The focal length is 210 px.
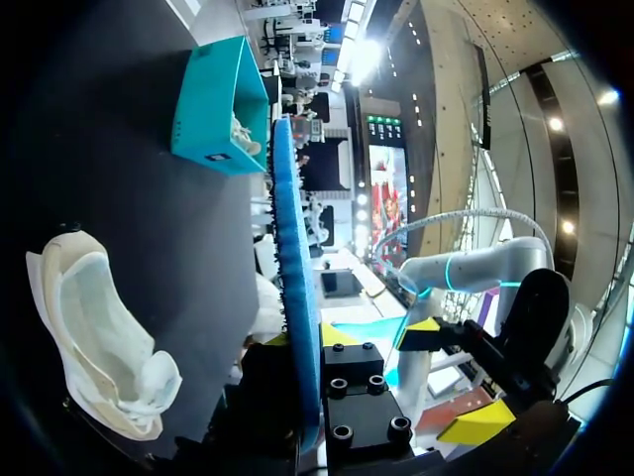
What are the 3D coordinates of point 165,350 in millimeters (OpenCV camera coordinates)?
(-281, 203, 283)

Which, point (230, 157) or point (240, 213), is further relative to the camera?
point (240, 213)

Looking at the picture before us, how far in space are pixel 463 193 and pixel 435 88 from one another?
319.3cm

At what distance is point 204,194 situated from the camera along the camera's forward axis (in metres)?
0.50

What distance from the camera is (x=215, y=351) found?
49.1cm

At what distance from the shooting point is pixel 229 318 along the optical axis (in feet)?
2.10

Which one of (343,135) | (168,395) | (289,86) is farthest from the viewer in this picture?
(343,135)

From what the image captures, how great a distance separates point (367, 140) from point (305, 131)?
199.8 centimetres

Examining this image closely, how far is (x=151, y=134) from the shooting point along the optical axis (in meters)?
0.25

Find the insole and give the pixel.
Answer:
[292, 258]

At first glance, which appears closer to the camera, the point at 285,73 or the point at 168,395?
the point at 168,395

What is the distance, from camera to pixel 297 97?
5457 millimetres

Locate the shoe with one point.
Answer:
(94,338)

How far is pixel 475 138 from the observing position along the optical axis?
367.7 centimetres

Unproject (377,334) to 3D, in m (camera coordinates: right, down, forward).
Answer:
(0.456, 0.663, 1.369)

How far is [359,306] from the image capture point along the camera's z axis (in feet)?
16.93

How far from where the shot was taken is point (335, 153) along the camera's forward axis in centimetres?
644.4

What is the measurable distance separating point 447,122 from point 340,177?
385.9 cm

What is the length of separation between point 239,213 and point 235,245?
0.14 metres
